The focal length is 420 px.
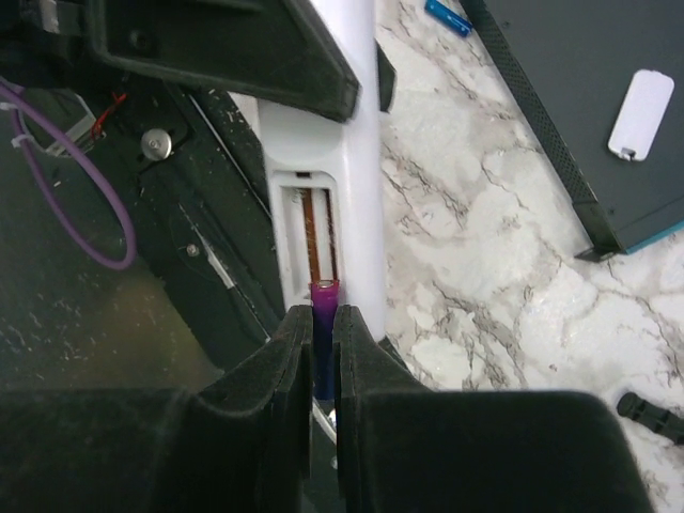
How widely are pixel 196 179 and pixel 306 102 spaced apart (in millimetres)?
293

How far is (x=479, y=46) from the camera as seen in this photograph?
0.342 m

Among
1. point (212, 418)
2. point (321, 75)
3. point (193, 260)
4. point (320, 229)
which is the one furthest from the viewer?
point (193, 260)

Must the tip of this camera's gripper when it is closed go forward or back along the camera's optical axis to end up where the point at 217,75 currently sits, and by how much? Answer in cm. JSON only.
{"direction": "back", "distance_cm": 2.0}

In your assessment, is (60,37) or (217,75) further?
(60,37)

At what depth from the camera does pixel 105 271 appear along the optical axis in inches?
15.89

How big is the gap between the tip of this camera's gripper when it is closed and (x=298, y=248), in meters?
0.029

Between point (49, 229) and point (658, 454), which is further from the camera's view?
point (49, 229)

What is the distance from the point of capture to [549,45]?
29.6 cm

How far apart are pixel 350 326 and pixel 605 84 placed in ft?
0.958

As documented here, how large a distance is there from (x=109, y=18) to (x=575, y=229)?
347 millimetres

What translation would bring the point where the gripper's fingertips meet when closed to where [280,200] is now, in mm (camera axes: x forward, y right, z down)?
(4, -17, -41)

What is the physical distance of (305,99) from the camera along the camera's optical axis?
12.1 centimetres

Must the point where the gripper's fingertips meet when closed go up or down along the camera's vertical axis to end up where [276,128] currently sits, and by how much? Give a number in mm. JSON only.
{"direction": "up", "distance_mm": 63}

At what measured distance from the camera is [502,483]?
0.030 meters

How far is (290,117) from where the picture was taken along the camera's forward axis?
5.43 inches

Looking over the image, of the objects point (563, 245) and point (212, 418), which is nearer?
point (212, 418)

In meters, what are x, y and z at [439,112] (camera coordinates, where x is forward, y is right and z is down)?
(0.351, 0.080, -0.123)

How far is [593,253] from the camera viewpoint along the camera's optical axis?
0.330 metres

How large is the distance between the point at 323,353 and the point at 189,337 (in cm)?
33.7

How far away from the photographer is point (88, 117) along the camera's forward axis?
390mm

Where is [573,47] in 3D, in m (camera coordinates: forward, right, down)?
(0.294, 0.162, -0.150)

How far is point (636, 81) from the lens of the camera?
289 millimetres

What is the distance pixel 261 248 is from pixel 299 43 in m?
0.281

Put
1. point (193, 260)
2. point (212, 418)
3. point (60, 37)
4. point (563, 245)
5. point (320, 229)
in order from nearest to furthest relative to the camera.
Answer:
point (212, 418), point (320, 229), point (60, 37), point (563, 245), point (193, 260)

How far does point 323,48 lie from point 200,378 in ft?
1.184

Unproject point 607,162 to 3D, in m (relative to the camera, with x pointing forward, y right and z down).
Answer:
(0.298, 0.189, -0.069)
